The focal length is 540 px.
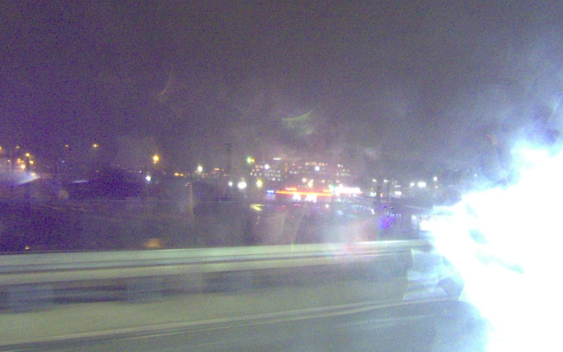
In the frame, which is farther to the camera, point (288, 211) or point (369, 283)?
point (288, 211)

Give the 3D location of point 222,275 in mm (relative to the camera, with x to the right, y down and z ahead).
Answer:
(-801, 1290, 7206)

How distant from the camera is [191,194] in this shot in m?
9.79

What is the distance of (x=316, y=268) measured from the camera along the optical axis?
8.73 m

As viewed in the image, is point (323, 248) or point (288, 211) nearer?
point (323, 248)

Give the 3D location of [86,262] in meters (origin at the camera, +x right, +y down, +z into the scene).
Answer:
(-2.21, 0.94, 5.89)

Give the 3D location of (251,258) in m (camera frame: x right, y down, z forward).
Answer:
(-0.40, 1.03, 6.99)

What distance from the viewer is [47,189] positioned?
8213 mm

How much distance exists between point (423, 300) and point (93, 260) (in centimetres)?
456

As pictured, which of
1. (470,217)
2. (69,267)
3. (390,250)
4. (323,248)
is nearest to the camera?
(69,267)

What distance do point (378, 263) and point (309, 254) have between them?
6.69 ft

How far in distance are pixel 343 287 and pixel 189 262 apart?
2433 mm

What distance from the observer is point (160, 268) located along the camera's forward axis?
6.28 m

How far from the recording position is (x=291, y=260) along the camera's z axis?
24.7 feet

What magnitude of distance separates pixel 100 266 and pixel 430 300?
14.7 ft

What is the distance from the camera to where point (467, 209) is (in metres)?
14.7

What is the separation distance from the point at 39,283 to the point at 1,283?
50 cm

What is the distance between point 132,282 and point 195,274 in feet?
5.02

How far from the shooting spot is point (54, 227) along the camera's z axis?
845 centimetres

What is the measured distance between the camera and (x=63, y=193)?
8.40 meters

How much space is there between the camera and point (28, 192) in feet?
27.0

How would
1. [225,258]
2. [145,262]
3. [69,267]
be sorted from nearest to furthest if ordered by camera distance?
[69,267] → [145,262] → [225,258]
